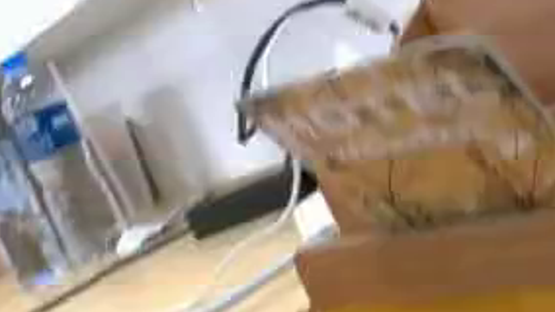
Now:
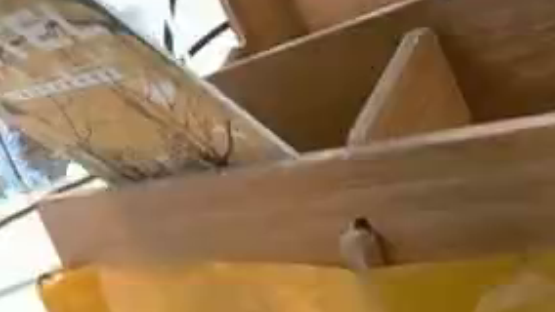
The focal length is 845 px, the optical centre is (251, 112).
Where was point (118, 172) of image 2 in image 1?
[407, 221]
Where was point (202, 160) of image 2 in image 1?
[511, 205]
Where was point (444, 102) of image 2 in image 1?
out of view
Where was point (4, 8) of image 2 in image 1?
[406, 78]
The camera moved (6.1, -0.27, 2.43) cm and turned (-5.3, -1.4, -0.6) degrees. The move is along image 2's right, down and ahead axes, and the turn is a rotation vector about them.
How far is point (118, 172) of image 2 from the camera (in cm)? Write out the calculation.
Match in image 1: (407, 221)
Lens distortion: small
Corrected for the turn = (407, 221) rotated by (5.3, 1.4, 0.6) degrees = (426, 144)
Parallax in x = 426 - 118 = 308 px
Pixels from centre = 426 - 251 = 175 px
Depth = (focal length × move right - pixels from centre × move ahead) / parallax = (845 × 6.1 - 175 × 2.43) / 308 = (5154.5 - 425.25) / 308 = 4729.25 / 308 = 15.4 cm
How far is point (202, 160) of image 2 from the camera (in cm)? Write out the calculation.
Match in image 1: (511, 205)
Lens distortion: small
Corrected for the turn = (511, 205) rotated by (5.3, 1.4, 0.6) degrees = (532, 130)
Parallax in x = 532 - 202 = 330 px
Pixels from centre = 532 - 251 = 281 px
Depth = (focal length × move right - pixels from centre × move ahead) / parallax = (845 × 6.1 - 281 × 2.43) / 330 = (5154.5 - 682.83) / 330 = 4471.67 / 330 = 13.6 cm
